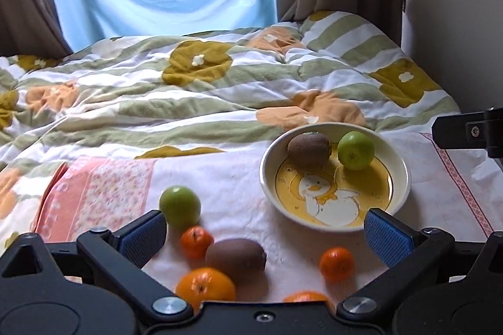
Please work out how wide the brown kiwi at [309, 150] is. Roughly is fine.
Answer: That'd be about 6 cm.
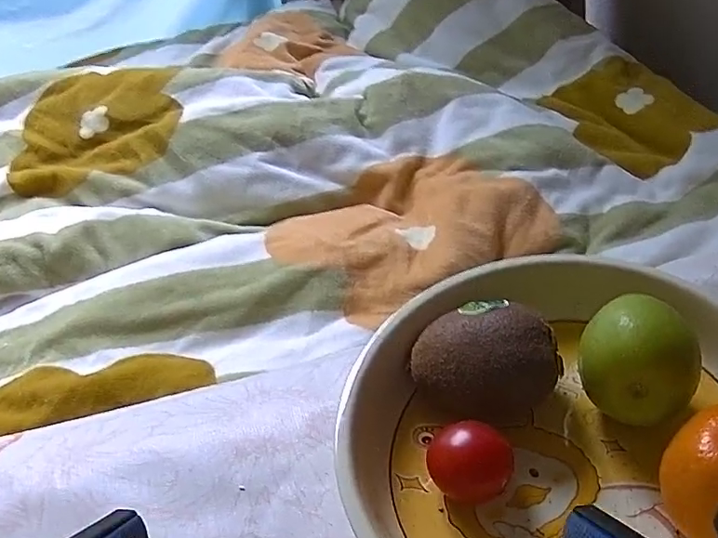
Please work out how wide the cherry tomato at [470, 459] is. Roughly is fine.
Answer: That'd be about 3 cm.
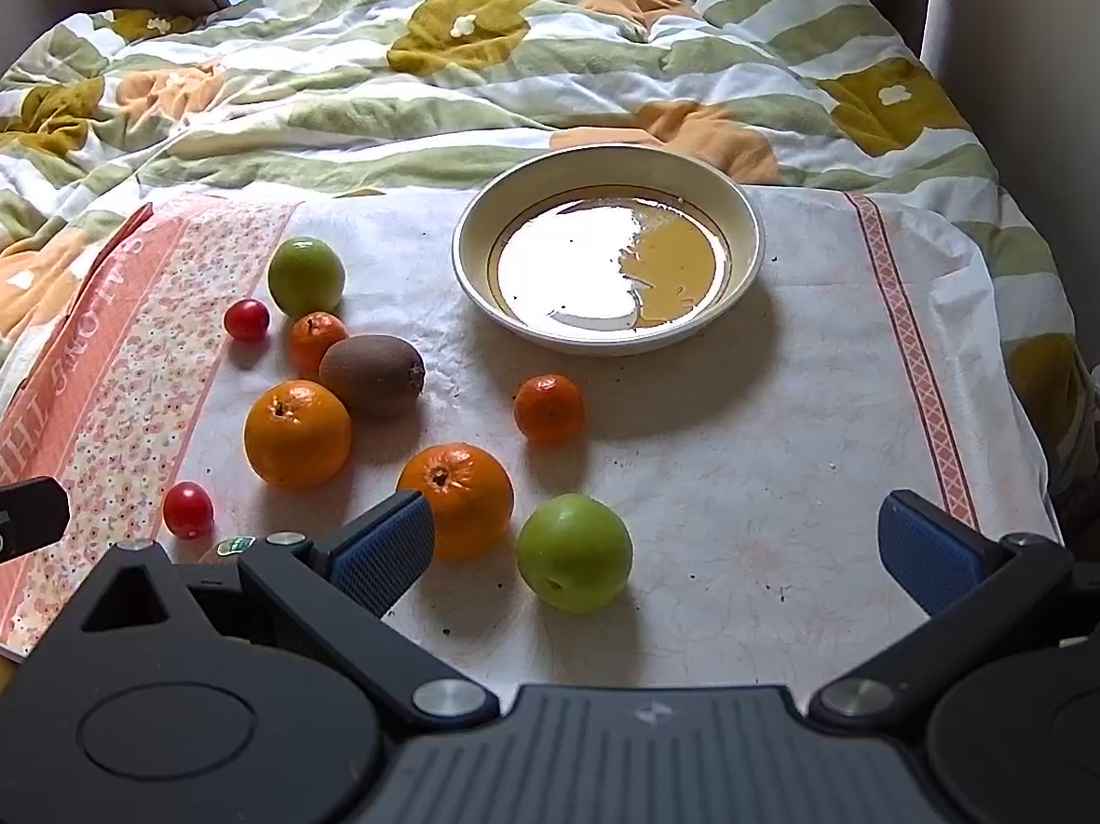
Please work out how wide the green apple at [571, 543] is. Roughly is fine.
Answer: That'd be about 5 cm.
